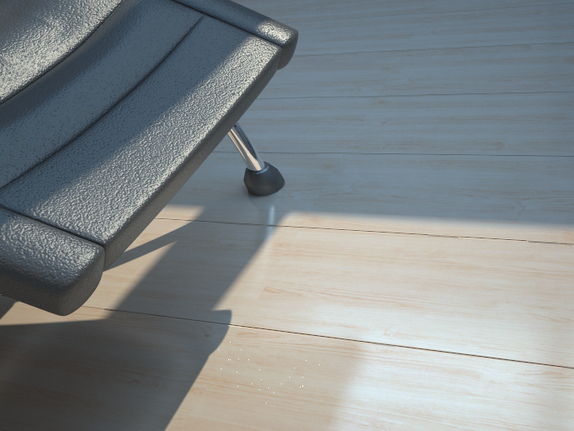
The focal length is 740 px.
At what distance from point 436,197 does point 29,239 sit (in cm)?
77

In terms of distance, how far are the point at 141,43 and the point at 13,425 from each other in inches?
22.1

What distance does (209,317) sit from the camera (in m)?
1.14

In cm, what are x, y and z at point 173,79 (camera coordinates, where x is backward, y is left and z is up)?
(-98, 15, 18)

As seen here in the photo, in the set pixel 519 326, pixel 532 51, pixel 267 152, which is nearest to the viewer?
pixel 519 326

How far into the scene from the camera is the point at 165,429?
3.20 feet

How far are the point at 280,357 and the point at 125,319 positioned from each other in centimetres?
29

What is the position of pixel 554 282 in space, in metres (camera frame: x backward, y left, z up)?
(-1.05, -0.38, -0.09)

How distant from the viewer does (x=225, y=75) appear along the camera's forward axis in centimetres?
100

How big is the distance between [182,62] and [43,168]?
0.96 feet

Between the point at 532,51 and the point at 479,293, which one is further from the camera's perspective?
the point at 532,51

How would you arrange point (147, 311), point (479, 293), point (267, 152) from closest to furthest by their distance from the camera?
point (479, 293), point (147, 311), point (267, 152)

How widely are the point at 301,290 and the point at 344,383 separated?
208 mm

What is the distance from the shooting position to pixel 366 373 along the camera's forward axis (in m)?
0.98

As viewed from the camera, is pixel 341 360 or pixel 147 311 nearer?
pixel 341 360

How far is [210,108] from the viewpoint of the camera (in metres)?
0.94

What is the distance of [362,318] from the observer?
1.07 meters

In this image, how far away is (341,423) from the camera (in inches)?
36.5

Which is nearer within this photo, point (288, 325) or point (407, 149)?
point (288, 325)

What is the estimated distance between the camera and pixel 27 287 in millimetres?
686

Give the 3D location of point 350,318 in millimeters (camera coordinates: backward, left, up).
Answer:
(-1078, -92, -148)

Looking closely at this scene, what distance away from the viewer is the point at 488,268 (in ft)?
3.62

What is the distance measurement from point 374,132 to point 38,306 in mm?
954
